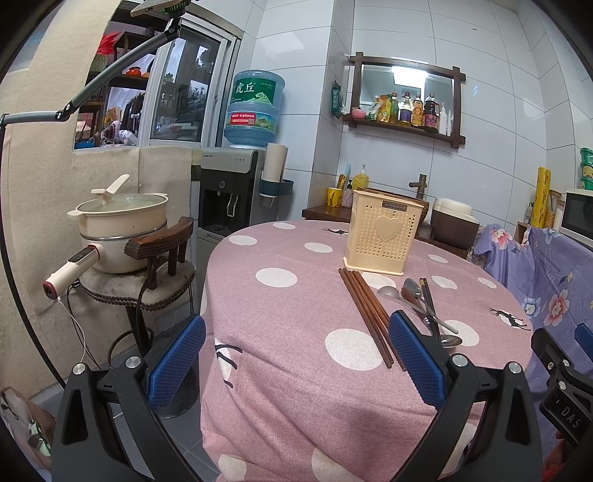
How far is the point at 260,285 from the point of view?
1.147ft

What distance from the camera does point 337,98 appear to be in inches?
39.79

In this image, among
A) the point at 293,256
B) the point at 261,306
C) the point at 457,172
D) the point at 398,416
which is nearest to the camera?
the point at 398,416

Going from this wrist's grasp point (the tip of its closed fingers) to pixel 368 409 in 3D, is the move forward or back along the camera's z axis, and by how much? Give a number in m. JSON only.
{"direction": "forward", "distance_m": 0.030}

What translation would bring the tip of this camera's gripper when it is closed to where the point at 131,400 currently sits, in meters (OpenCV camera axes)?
(-0.050, 0.011, -0.088)

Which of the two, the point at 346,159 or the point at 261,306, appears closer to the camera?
the point at 261,306

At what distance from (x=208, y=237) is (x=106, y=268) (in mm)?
667

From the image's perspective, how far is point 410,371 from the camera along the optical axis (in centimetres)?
8.0

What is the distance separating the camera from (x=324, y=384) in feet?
0.610

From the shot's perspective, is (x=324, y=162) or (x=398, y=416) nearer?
(x=398, y=416)

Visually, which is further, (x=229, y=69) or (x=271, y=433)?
(x=229, y=69)

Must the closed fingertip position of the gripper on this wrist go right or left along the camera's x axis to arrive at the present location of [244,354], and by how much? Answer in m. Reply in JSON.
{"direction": "left", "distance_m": 0.056}

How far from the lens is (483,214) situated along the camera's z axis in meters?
1.048

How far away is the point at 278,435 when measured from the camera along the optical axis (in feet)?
0.534

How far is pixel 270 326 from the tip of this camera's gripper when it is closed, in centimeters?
14.4

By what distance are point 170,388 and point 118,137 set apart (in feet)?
3.691

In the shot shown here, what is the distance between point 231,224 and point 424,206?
0.911m

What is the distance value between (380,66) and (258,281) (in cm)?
155.9

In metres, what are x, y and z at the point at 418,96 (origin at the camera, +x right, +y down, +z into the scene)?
(0.735, -0.925, 1.001)

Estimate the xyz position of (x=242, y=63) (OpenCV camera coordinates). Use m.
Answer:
(-0.324, -1.096, 0.988)

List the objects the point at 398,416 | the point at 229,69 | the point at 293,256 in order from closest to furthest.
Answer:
the point at 398,416 → the point at 293,256 → the point at 229,69

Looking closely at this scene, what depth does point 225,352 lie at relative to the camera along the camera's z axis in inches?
8.87

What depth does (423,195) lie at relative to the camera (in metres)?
1.201

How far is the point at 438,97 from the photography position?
0.972 metres

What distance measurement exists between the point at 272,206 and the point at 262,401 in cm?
102.9

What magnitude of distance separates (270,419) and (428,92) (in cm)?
164.0

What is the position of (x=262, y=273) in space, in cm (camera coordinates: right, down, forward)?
(-5.9, 4.2, 39.0)
